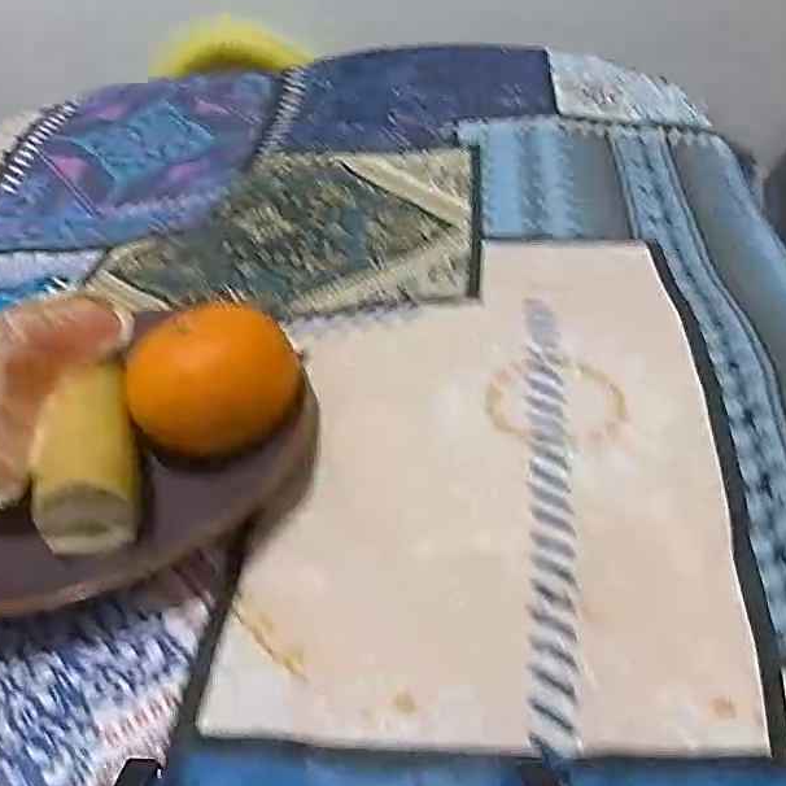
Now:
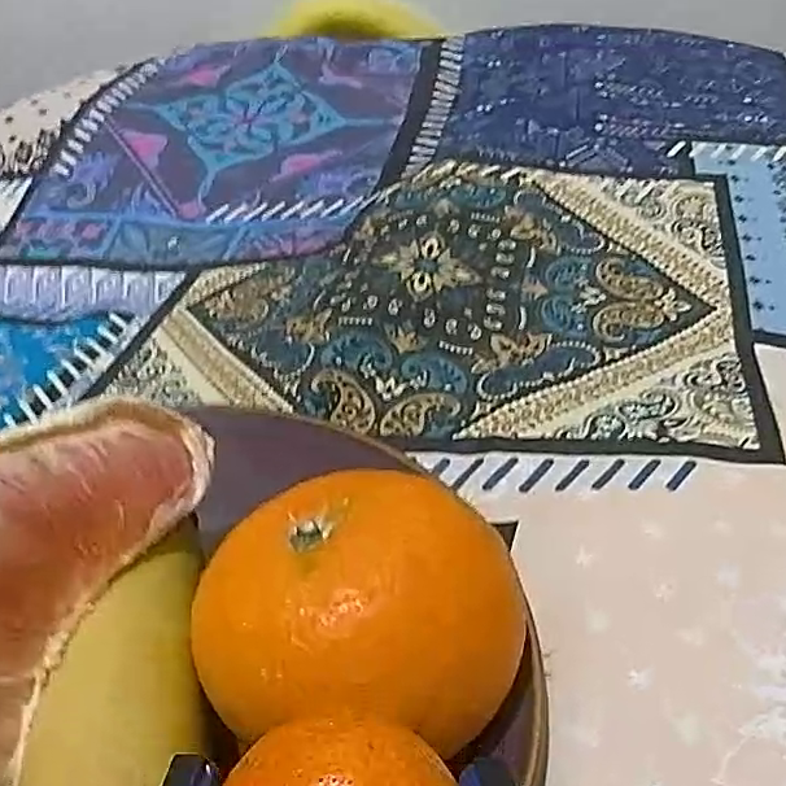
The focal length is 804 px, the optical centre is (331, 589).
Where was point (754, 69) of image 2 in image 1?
[519, 65]
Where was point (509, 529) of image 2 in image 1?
[303, 354]
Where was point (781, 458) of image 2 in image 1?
[478, 299]
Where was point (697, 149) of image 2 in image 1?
[461, 127]
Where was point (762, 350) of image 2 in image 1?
[487, 246]
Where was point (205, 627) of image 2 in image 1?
[131, 381]
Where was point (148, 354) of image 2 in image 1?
hidden
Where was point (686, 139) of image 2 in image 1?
[455, 121]
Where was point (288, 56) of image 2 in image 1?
[172, 93]
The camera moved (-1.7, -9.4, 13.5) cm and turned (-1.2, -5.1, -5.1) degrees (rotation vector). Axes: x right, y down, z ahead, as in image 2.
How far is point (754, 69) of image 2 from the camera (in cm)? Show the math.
In image 1: (519, 65)
Lens distortion: too large to triangulate
Depth by eye: about 32.3 cm
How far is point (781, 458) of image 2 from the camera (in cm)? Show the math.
In image 1: (478, 299)
Lens distortion: too large to triangulate
Depth by eye: about 19.8 cm
